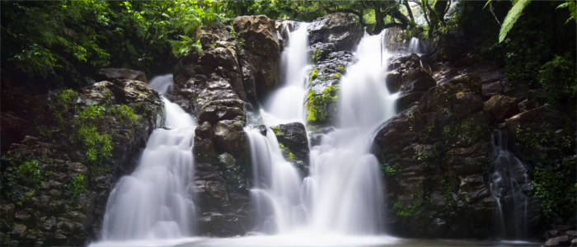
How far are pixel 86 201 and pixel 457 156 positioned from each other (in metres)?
8.31

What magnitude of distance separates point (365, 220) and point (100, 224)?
5.87 metres

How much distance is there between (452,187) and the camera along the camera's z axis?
7.43 metres

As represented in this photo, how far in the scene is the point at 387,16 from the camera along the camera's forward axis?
15.8 m

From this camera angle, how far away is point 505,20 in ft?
23.4

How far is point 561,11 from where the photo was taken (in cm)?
846

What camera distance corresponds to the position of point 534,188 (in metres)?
6.88

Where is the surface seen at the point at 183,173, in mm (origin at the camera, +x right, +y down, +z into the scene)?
(-2508, 1190, 7438)

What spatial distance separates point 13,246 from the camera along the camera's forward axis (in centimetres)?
499

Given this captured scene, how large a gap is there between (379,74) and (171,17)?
8.15 meters

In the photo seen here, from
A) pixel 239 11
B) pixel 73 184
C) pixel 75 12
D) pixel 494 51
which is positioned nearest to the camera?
pixel 73 184

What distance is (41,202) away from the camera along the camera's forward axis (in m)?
5.58

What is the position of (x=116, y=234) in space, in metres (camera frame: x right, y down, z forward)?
(-3.48, 2.24, 6.30)

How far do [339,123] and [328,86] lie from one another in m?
1.64

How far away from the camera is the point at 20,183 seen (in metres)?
5.59

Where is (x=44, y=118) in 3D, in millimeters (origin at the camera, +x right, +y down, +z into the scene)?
(-5118, -112, 6527)

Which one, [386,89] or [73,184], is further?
[386,89]

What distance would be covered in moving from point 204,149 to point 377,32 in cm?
1006

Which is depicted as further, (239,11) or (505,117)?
(239,11)

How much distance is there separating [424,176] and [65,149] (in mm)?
8150

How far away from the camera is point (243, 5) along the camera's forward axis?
15469mm

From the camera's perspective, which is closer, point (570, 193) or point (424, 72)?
point (570, 193)

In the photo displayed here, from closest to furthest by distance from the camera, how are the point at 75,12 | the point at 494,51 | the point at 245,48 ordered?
the point at 75,12 → the point at 494,51 → the point at 245,48
